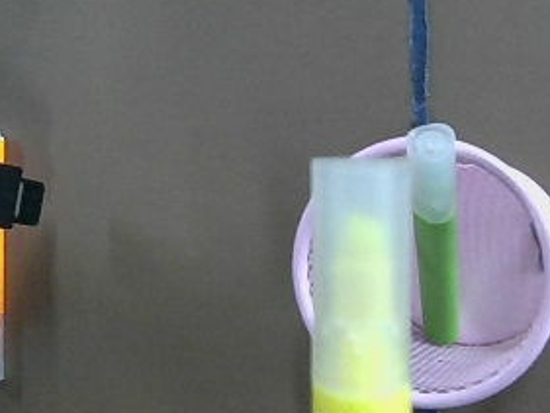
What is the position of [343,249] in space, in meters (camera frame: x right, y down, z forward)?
(0.010, 0.006, 0.128)

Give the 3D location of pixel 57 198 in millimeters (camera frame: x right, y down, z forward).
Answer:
(-114, -4, 475)

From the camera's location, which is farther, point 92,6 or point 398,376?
point 92,6

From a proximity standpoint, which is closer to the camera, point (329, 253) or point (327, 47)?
point (329, 253)

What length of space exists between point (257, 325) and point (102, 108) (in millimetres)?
137

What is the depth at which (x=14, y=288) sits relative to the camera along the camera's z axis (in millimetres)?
485

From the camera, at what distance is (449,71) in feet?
1.300

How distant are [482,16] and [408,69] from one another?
39 millimetres

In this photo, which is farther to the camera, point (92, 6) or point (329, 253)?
point (92, 6)

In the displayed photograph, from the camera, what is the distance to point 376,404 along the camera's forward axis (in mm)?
129

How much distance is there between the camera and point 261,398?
431 mm

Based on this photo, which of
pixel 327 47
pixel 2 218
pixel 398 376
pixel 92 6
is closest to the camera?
pixel 398 376

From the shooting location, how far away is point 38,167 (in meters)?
0.480

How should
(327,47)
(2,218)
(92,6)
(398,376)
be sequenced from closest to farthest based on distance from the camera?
(398,376) < (2,218) < (327,47) < (92,6)

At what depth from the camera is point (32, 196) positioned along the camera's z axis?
0.416 meters

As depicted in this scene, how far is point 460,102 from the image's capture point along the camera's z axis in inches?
15.53

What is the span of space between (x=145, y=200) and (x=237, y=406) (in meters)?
0.111

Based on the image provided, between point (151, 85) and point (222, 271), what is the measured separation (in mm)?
100

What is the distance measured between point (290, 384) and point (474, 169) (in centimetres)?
13.3

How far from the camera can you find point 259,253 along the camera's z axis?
0.431 meters

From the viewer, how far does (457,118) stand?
1.297ft

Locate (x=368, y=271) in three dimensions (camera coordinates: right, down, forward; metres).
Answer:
(0.013, 0.009, 0.127)

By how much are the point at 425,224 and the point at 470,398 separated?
0.196 feet
